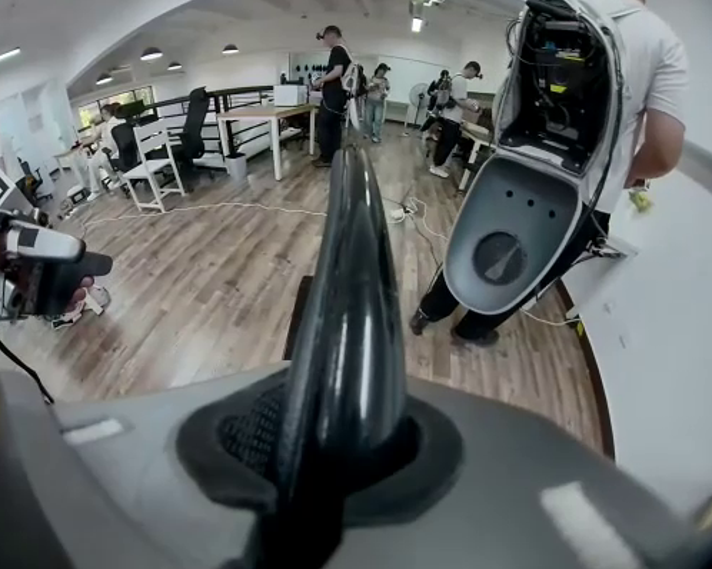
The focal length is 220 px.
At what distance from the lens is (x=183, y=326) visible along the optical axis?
98.1 centimetres

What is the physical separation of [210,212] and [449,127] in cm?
328.5

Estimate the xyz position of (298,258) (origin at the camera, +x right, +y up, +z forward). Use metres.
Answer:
(-0.408, 0.184, 1.475)

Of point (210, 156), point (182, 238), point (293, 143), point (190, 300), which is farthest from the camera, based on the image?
point (293, 143)

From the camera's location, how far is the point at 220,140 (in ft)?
6.592

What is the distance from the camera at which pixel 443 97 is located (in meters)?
2.236

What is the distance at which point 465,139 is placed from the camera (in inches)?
147.69

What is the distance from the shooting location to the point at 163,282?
44.13 inches

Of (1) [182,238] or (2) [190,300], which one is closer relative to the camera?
(2) [190,300]

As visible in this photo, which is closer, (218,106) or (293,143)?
(218,106)

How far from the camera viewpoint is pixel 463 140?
379.1 cm

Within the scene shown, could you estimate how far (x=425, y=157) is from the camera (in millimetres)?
3681

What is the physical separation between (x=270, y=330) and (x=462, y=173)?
3.985 metres

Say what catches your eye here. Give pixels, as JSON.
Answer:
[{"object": "backrest", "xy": [346, 263]}]

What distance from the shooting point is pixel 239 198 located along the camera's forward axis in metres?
1.891

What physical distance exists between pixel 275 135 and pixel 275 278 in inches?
64.87

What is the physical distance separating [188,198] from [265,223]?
44.35 inches

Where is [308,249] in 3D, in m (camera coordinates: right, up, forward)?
(-0.352, 0.257, 1.545)
